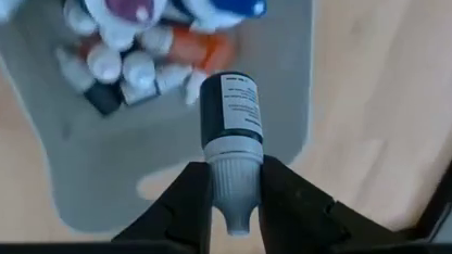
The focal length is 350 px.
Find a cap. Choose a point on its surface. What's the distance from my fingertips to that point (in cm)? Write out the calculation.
Where the fingertips would meet: pixel (233, 169), depth ≈ 10.9 cm
Cap: pixel (102, 58), depth ≈ 20.2 cm
Ahead = object depth − fingertip depth = 20.2 − 10.9 = 9.3 cm
Right of the fingertips ≈ -6.6 cm
Down from the fingertips ≈ -4.8 cm
Total distance = √(ahead² + right² + down²) = √(9.3² + (-6.6)² + (-4.8)²) = 12.4 cm
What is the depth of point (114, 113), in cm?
24.1
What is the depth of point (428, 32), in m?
0.305
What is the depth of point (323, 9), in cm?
25.5
